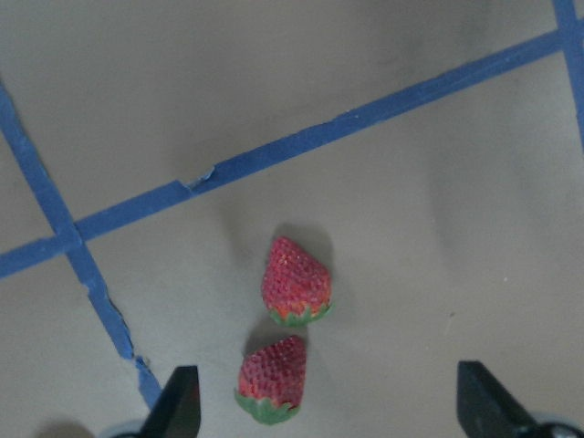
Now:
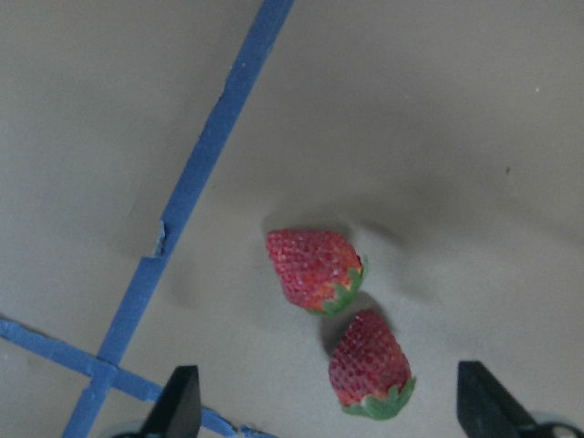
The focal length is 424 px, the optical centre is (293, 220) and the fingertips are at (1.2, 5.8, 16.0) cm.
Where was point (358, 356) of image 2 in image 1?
[279, 366]
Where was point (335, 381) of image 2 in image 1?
[248, 372]
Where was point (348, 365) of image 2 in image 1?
[267, 367]
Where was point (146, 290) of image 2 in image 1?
[158, 205]
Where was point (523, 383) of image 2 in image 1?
out of view
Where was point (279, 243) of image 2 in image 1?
[287, 249]
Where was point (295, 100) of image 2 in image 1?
[367, 166]
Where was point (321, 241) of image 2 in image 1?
[319, 271]
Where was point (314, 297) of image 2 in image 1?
[287, 304]
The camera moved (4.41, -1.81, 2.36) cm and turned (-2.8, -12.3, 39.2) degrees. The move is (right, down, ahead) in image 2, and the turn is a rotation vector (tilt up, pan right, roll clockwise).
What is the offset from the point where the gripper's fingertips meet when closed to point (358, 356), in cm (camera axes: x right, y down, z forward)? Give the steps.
In image 1: (279, 366)
Lens distortion: small
With the camera's turn undone = (279, 366) rotated by (2.8, 12.3, -39.2) degrees = (455, 295)
Disparity in x = 455 - 358 = 97 px
Pixels from centre = 455 - 293 = 162 px
Depth = (focal length * move right - pixels from centre * move ahead) / disparity = (424 * 4.41 - 162 * 2.36) / 97 = (1869.84 - 382.32) / 97 = 1487.52 / 97 = 15.3 cm
Right of the camera = (x - centre x) * depth / focal length = (358 - 293) * 15.3 / 424 = 2.3 cm
Down from the camera = (y - centre y) * depth / focal length = (356 - 220) * 15.3 / 424 = 4.9 cm
From the fingertips = (right, down, depth) - fingertips = (2.3, 4.9, 15.3) - (1.2, 5.8, 16.0) = (1.1, -0.9, -0.7) cm
Between the fingers? yes
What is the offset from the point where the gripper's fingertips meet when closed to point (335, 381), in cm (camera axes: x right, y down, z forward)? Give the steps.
In image 1: (248, 372)
Lens distortion: small
With the camera's turn undone = (248, 372) rotated by (2.8, 12.3, -39.2) degrees = (433, 318)
Disparity in x = 433 - 335 = 98 px
Pixels from centre = 433 - 293 = 140 px
Depth = (focal length * move right - pixels from centre * move ahead) / disparity = (424 * 4.41 - 140 * 2.36) / 98 = (1869.84 - 330.4) / 98 = 1539.44 / 98 = 15.7 cm
Right of the camera = (x - centre x) * depth / focal length = (335 - 293) * 15.7 / 424 = 1.6 cm
Down from the camera = (y - centre y) * depth / focal length = (381 - 220) * 15.7 / 424 = 6.0 cm
From the fingertips = (right, down, depth) - fingertips = (1.6, 6.0, 15.7) - (1.2, 5.8, 16.0) = (0.4, 0.2, -0.3) cm
Between the fingers? yes
